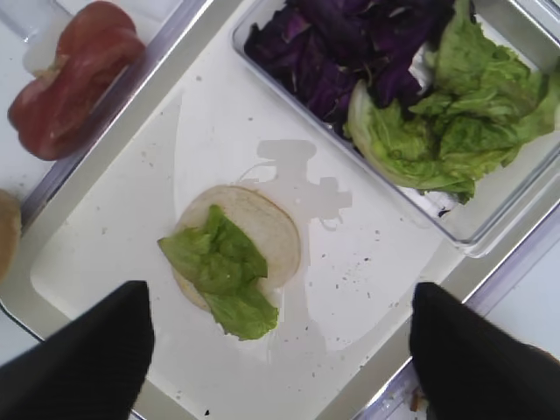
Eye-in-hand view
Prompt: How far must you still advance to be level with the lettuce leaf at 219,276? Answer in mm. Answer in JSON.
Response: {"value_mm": 143}

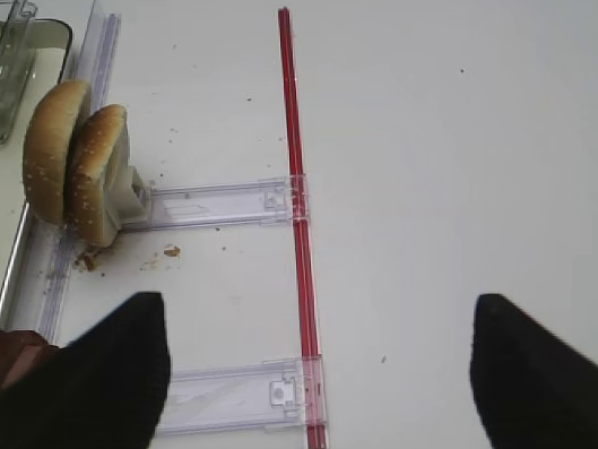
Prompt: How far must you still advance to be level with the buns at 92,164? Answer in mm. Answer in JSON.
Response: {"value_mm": 207}

